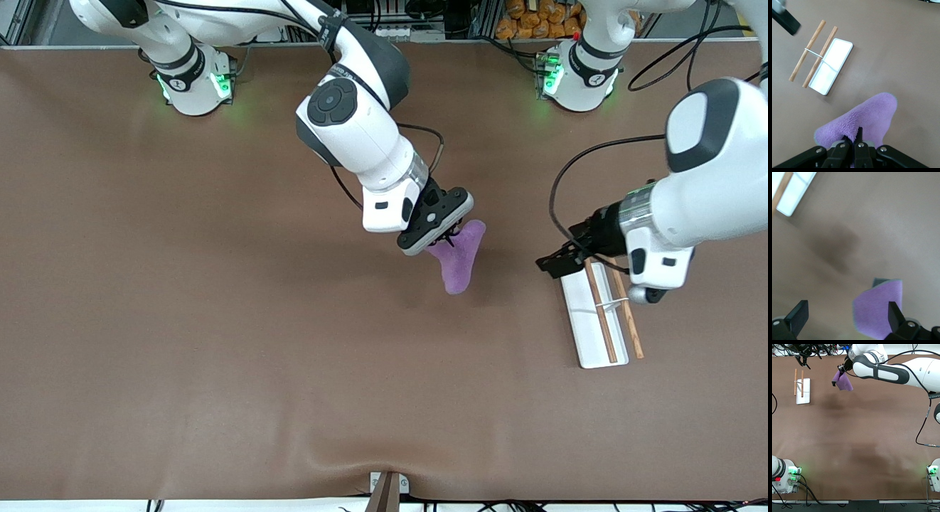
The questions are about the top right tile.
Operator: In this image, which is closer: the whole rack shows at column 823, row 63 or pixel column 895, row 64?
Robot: Pixel column 895, row 64.
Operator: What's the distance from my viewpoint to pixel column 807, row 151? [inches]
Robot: 4.4 in.
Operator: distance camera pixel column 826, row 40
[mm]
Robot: 619 mm.
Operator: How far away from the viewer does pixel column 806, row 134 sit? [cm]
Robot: 51.8 cm.
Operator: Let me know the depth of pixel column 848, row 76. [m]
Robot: 0.516 m.
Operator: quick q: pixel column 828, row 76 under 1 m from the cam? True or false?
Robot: True.
